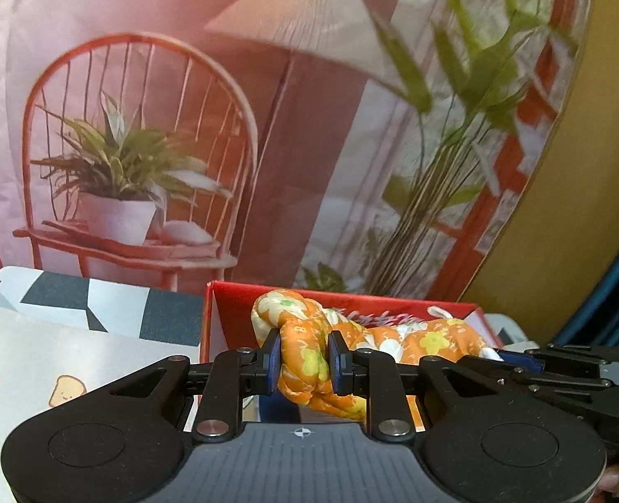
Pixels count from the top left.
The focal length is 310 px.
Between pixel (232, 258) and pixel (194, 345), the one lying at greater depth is pixel (232, 258).
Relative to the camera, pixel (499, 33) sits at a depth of thirty-two centimetres.
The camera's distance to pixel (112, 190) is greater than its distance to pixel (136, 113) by six centimetres.
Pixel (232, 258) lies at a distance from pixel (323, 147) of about twenty-five centimetres.
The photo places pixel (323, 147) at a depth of forty-three centimetres.
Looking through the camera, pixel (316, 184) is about forty-six centimetres away.
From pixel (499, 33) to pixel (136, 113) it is fifty-six centimetres.
